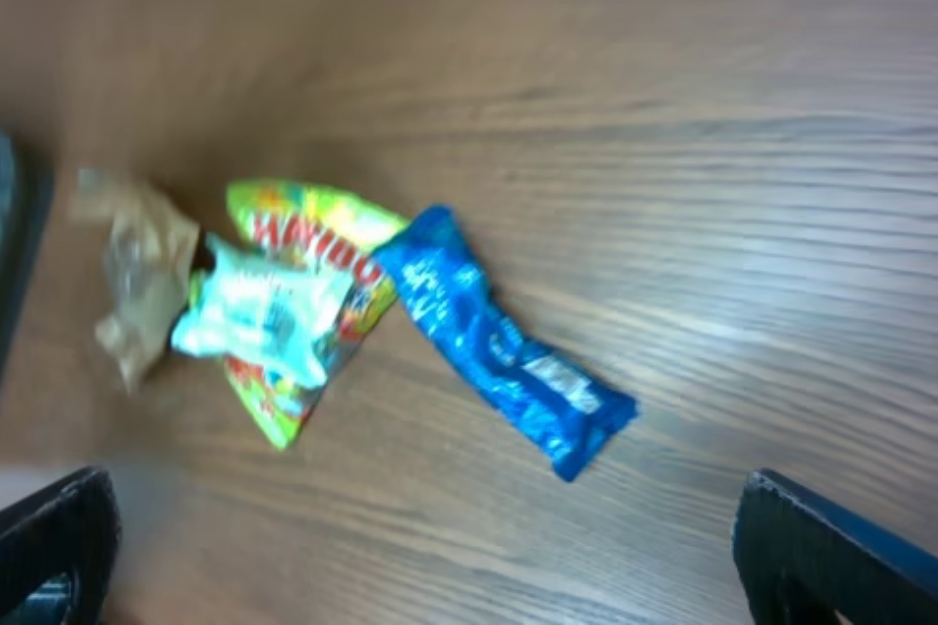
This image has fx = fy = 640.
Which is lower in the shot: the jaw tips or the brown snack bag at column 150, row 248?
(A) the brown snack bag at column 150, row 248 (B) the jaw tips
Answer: B
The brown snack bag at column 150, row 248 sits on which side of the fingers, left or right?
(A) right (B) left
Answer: B
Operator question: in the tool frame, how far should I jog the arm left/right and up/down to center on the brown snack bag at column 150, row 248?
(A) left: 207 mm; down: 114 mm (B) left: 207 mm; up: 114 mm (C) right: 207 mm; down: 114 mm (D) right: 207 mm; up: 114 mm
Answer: A
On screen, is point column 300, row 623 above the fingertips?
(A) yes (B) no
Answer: B
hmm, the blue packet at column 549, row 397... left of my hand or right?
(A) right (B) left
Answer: A
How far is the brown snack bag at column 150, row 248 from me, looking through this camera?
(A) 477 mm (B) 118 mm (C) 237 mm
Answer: A
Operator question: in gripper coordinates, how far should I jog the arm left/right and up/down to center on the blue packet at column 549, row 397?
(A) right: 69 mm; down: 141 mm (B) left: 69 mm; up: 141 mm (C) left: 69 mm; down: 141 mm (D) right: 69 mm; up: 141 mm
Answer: A
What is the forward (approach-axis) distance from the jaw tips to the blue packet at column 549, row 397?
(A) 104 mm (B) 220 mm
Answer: B
